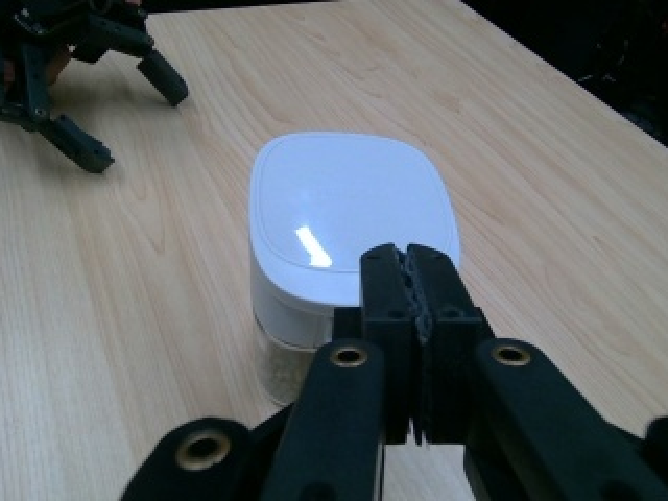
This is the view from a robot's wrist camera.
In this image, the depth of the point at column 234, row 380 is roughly 24 cm.
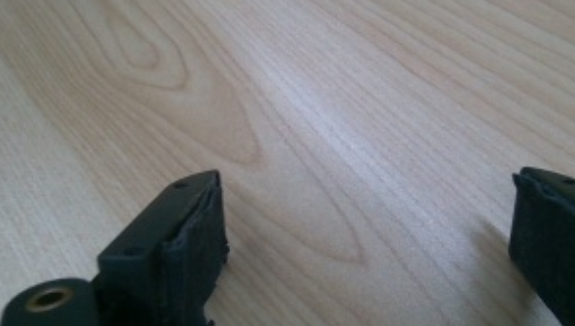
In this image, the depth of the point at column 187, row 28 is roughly 15 cm.
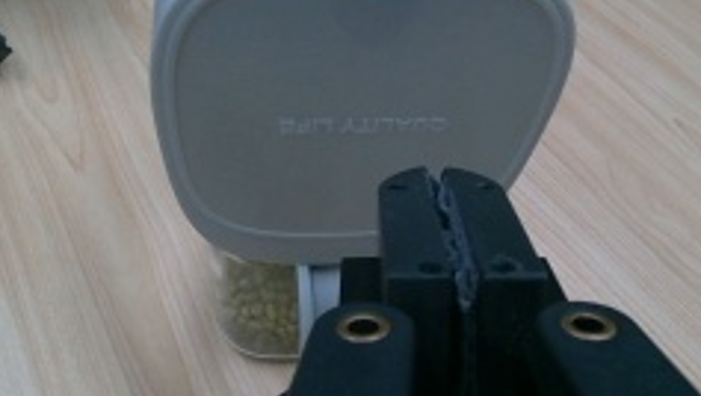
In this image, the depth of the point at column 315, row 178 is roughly 14 cm.
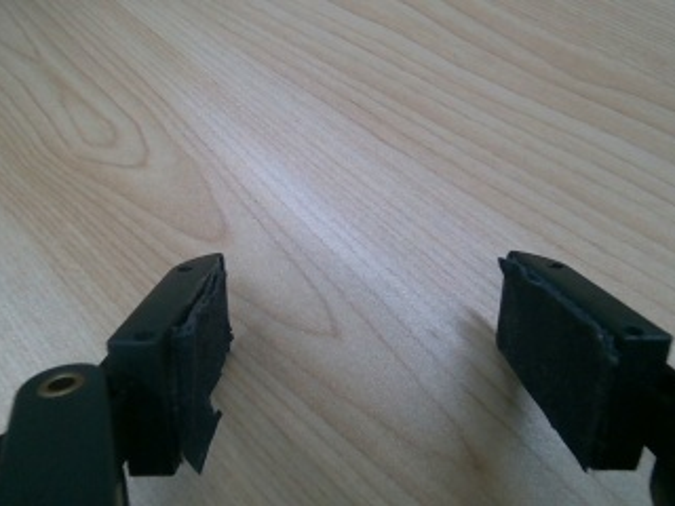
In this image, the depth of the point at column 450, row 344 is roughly 11 cm.
